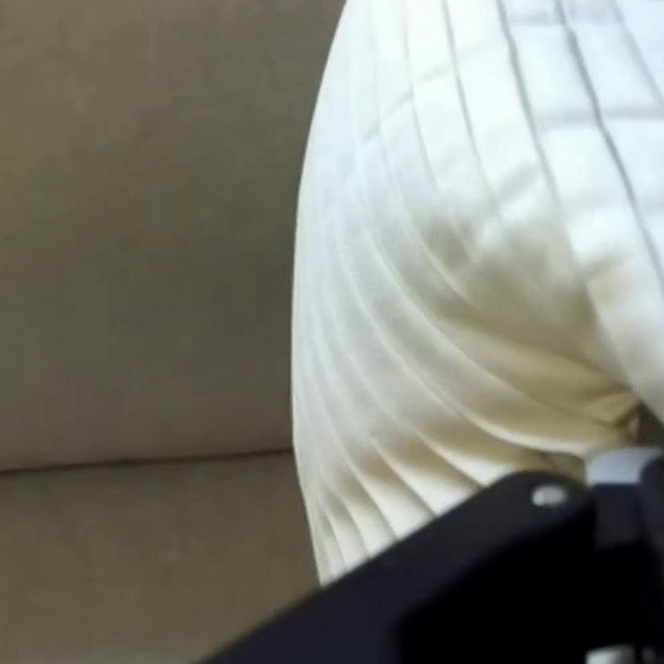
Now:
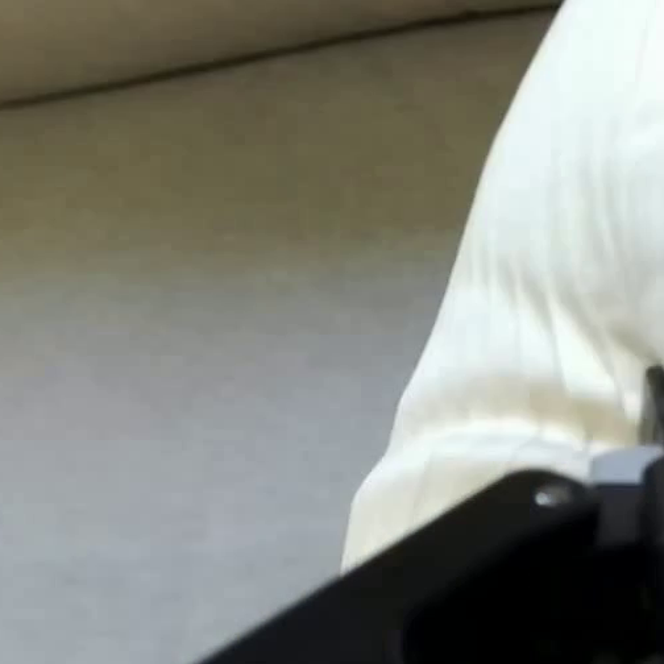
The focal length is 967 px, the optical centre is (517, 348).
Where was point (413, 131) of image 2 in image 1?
[74, 566]
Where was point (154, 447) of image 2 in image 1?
out of view
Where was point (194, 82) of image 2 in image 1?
out of view
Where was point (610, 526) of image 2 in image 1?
on the gripper
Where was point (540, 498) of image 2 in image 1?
on the gripper
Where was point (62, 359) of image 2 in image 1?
out of view
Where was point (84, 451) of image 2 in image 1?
out of view
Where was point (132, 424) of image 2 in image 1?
out of view
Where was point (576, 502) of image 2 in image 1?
on the gripper
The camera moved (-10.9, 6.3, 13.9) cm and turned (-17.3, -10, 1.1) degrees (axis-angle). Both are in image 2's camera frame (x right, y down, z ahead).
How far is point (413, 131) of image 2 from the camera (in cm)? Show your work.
Match in image 1: (74, 566)
Lens distortion: small
Corrected for the turn = (74, 566) rotated by (17.3, 10, -1.1) degrees = (274, 272)
Disparity in y = 272 − 131 = 141 px
Pixels from centre = 272 − 348 = -76 px
Depth = (focal length × move down − pixels from centre × move ahead) ÷ disparity = (967 × 6.3 − (-76) × 13.9) ÷ 141 = (6092.1 − (-1056.4)) ÷ 141 = 7148.5 ÷ 141 = 50.7 cm
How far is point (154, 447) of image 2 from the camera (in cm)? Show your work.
Match in image 1: out of view, so can't triangulate
Estimated depth ≈ 50.6 cm
